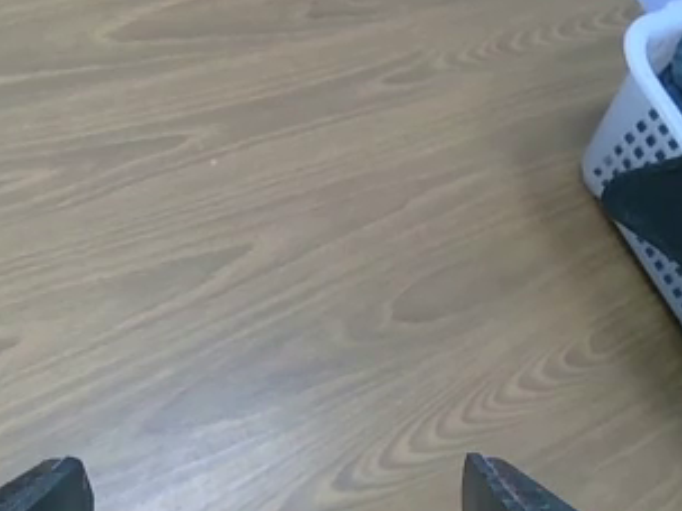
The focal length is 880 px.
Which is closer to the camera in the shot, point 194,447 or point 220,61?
point 194,447

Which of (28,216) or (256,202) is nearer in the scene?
(28,216)

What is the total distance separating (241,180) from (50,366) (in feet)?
0.507

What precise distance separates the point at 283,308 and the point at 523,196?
198 mm

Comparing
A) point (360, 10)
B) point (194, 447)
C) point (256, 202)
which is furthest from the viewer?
point (360, 10)

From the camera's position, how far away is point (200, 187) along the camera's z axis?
48.2 centimetres

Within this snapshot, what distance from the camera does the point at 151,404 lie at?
410 mm

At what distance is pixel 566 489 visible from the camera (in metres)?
0.484

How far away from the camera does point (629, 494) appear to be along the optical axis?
0.501 metres

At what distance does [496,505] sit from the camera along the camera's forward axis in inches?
4.71

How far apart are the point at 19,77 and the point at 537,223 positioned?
0.321m

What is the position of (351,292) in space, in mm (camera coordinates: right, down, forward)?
(5, 21, 489)

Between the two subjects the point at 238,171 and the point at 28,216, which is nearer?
the point at 28,216

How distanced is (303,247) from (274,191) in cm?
3.7

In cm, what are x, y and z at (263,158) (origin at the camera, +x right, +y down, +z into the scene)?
(-4.4, -5.4, 50.9)

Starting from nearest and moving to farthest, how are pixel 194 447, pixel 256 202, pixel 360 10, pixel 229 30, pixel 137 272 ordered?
pixel 194 447 → pixel 137 272 → pixel 256 202 → pixel 229 30 → pixel 360 10

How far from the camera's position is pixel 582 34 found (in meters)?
0.690

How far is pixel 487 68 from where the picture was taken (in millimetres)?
625

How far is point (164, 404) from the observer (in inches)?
16.26

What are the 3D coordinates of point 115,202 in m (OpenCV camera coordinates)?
(-0.116, -0.027, 0.455)

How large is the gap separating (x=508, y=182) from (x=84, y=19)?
10.84 inches

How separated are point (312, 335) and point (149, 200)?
4.37 inches

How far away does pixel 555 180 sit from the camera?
1.970 feet
